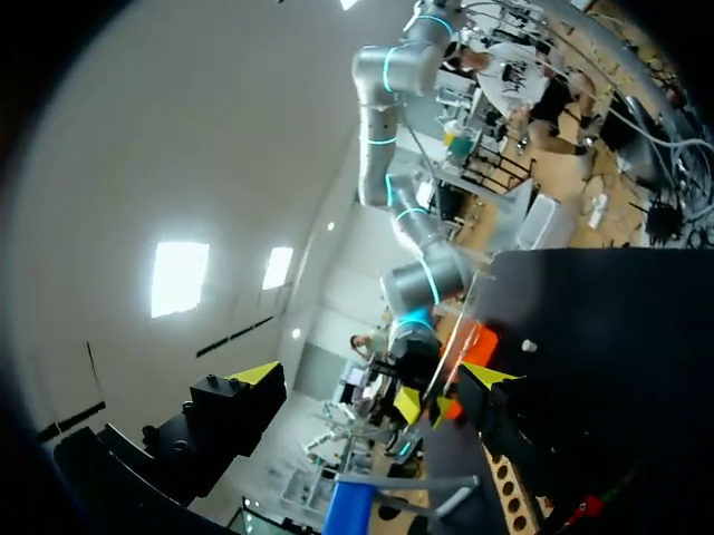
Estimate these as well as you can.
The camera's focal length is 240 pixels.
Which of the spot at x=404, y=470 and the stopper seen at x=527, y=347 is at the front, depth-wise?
The stopper seen at x=527, y=347
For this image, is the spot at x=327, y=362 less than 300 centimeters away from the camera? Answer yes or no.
No
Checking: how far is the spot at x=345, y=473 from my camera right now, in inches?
81.6 inches
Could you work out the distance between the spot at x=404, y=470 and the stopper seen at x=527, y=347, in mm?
2526 millimeters
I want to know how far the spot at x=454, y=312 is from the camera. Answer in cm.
195.8 centimeters
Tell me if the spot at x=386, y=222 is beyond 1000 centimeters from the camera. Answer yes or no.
No
